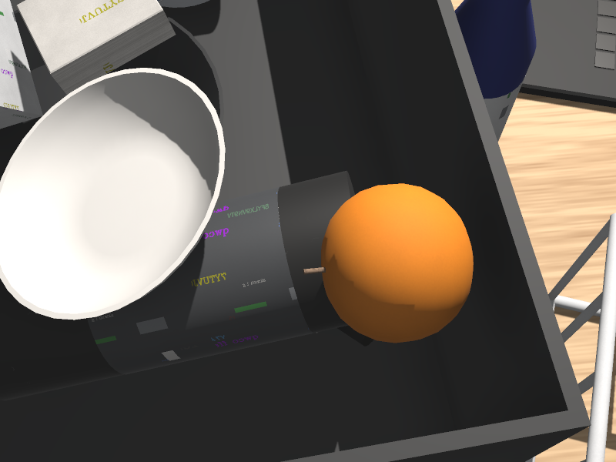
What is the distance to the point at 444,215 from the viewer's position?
1.063 feet

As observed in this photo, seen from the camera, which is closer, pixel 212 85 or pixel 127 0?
pixel 127 0

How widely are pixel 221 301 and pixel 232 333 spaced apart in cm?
2.2

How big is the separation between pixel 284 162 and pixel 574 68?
25.6 cm

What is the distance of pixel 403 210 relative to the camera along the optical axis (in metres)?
0.319

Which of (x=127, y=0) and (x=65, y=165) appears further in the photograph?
(x=127, y=0)

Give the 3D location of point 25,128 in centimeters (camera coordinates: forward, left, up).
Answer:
(59.9, 23.2, 8.4)

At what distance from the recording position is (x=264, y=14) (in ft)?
2.139

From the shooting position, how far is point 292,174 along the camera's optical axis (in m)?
0.582

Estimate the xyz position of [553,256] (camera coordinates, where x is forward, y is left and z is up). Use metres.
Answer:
(0.552, -0.185, -0.019)

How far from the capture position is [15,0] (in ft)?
2.176

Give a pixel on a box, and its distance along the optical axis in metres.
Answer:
(92,35), 0.498 metres

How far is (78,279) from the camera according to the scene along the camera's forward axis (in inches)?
15.66

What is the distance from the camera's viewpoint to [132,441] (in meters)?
0.495

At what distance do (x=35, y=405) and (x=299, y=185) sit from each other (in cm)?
25.3

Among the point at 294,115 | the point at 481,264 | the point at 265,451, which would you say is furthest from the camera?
the point at 294,115

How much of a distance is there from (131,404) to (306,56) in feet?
1.056

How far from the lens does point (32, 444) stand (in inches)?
19.50
